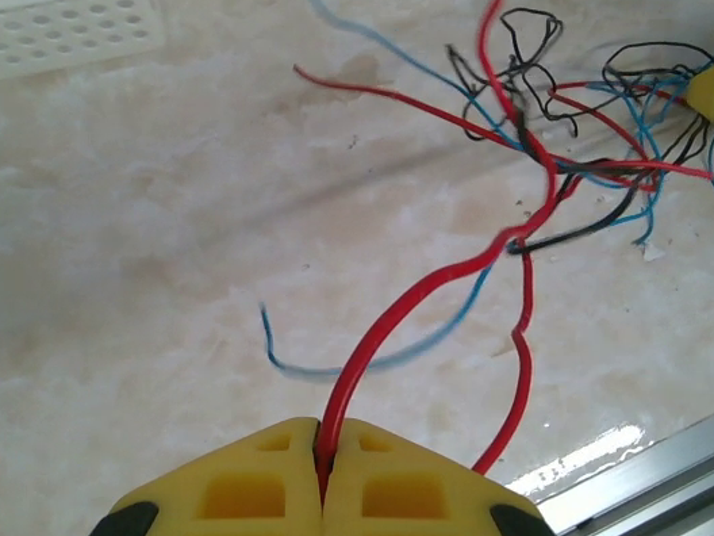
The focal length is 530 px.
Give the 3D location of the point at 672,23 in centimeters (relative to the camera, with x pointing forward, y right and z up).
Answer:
(37.7, 21.9, 17.0)

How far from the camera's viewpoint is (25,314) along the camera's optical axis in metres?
0.288

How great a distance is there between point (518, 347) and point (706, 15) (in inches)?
10.83

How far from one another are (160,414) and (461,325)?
0.180 metres

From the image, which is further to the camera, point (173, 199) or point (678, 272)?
point (678, 272)

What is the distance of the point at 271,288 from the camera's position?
0.309m

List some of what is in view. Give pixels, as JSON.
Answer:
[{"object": "red strand", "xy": [410, 303]}]

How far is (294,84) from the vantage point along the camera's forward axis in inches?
13.11

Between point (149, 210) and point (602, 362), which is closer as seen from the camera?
point (149, 210)

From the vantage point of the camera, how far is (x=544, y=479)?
0.311m

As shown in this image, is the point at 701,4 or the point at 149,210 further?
the point at 701,4

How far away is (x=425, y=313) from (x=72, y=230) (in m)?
0.213

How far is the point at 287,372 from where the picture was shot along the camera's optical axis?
0.992 feet

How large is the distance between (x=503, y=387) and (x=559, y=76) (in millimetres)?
207

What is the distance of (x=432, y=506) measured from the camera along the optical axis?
0.235ft

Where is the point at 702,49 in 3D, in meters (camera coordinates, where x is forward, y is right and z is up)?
(0.376, 0.238, 0.151)

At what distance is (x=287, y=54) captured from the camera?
33.6cm

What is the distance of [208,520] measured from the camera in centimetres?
6.1
